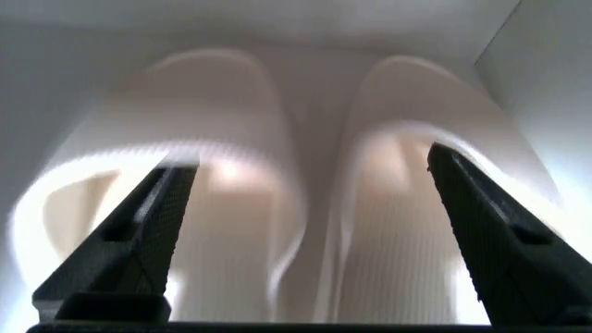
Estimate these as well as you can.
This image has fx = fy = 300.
[INFO] farther one between pixel (499, 95) and pixel (266, 48): pixel (266, 48)
[INFO] Euclidean distance pixel (266, 48) to pixel (499, 95): 0.18 m
